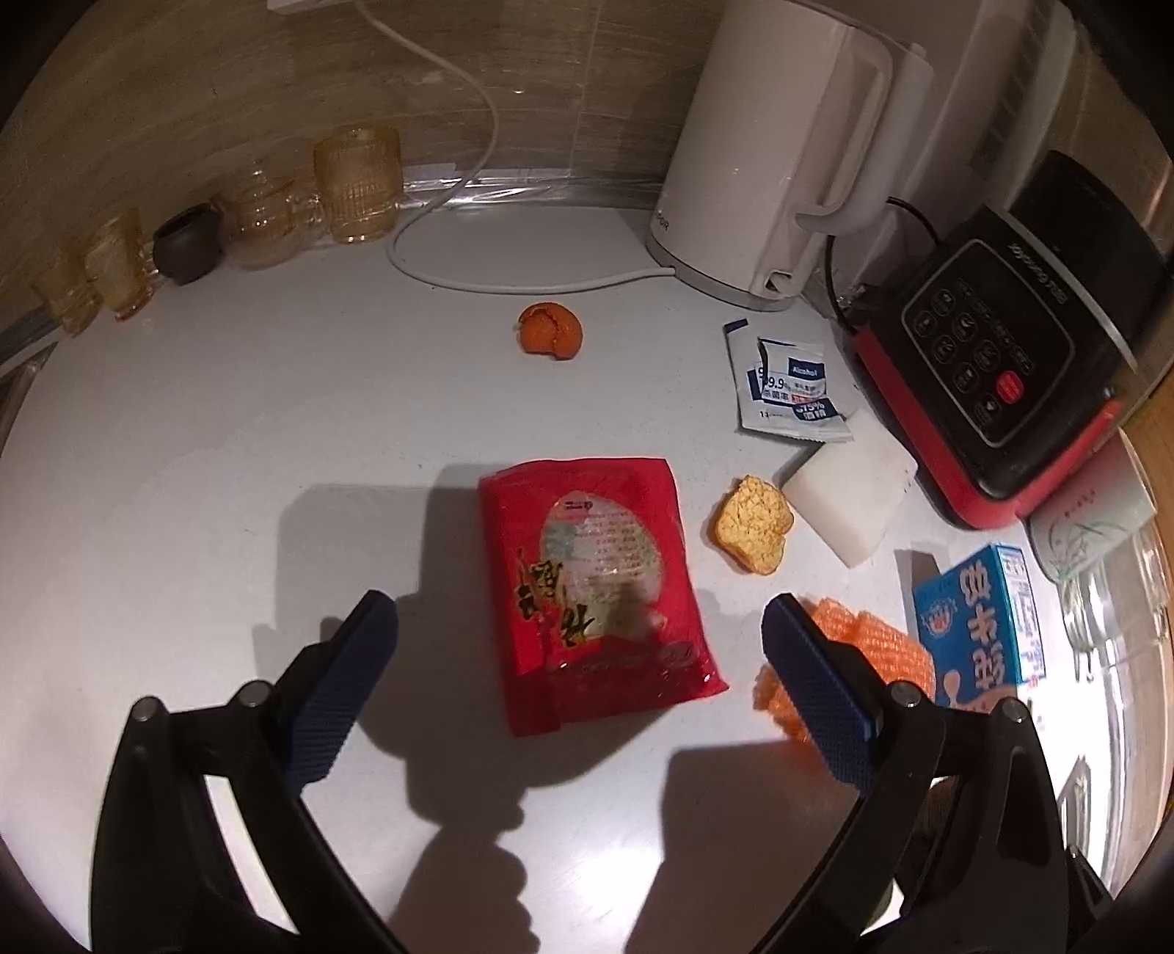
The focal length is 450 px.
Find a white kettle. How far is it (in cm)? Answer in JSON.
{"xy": [778, 147], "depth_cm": 21.8}
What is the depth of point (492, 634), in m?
0.167
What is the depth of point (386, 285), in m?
0.278
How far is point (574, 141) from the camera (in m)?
0.344
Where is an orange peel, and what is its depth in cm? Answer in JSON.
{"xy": [551, 335], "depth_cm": 24.5}
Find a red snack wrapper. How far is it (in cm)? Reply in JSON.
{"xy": [588, 529], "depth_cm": 19.2}
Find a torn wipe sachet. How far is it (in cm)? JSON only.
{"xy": [789, 390], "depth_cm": 27.3}
